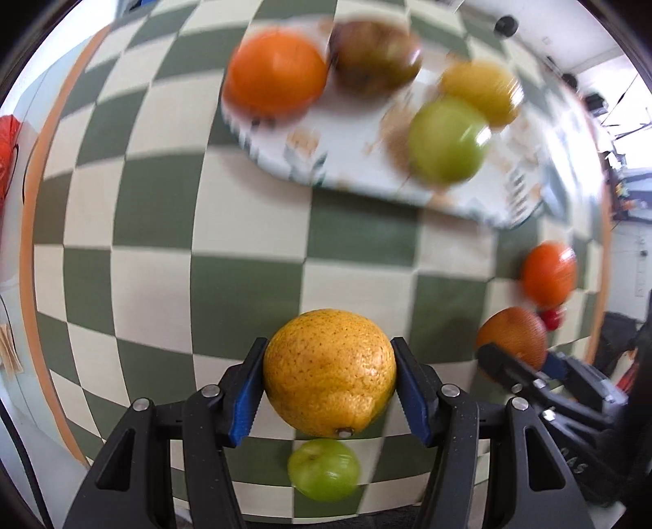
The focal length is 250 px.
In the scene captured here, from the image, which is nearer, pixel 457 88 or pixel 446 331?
pixel 457 88

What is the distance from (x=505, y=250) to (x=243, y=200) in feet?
0.737

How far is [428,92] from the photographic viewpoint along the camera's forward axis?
0.156m

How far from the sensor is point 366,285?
0.568 feet

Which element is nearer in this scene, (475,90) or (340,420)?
(340,420)

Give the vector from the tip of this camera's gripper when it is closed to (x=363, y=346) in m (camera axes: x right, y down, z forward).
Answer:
(0.013, -0.009, -0.042)

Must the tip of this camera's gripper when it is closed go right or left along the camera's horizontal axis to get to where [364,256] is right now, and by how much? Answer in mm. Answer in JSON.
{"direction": "right", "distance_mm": 25}

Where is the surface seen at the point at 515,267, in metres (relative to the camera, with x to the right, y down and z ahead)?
(0.180, -0.009, 0.192)

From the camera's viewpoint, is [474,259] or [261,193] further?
[474,259]

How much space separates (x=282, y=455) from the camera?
180mm

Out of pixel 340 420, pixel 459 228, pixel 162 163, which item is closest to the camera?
pixel 340 420

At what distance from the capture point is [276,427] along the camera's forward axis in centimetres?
17.6

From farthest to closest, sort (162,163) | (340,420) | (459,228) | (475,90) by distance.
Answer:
(459,228)
(162,163)
(475,90)
(340,420)

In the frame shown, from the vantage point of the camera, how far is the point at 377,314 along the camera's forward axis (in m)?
0.177

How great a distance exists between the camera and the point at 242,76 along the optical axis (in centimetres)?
9.9

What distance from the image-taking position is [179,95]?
0.452ft

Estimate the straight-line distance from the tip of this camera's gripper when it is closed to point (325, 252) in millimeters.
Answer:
63

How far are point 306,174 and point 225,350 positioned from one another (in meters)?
0.132

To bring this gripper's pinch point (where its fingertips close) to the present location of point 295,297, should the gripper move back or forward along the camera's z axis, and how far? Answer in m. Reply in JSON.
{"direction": "forward", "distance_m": 0.037}

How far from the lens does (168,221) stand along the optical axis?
0.150m

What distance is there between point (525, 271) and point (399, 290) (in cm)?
13.0

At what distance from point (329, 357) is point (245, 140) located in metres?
0.126

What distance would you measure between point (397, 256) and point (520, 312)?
0.101m

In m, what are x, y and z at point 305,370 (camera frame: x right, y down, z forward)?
(-0.008, 0.033, 0.082)

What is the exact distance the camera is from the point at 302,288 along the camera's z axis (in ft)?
0.550

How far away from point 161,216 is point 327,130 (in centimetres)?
13.4

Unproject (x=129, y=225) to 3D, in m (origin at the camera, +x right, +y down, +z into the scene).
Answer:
(-0.154, -0.040, 0.145)
